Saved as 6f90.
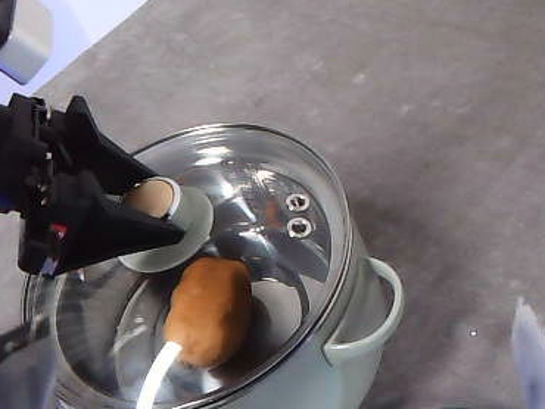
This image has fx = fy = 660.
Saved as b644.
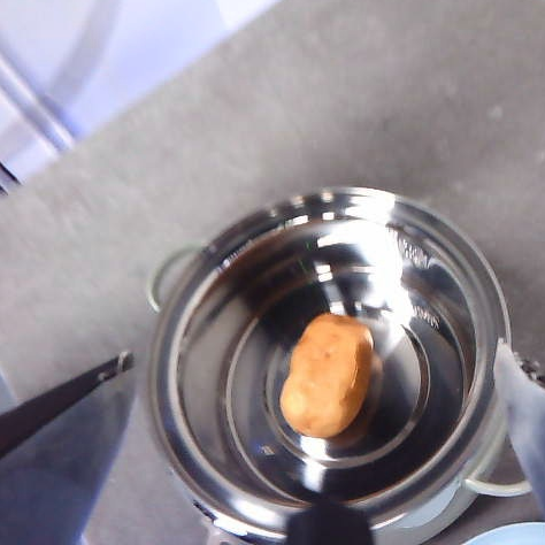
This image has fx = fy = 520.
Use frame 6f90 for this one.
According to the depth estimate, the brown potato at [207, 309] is 47.2 centimetres from the camera.
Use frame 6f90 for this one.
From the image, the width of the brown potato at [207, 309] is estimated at 5.8 centimetres.
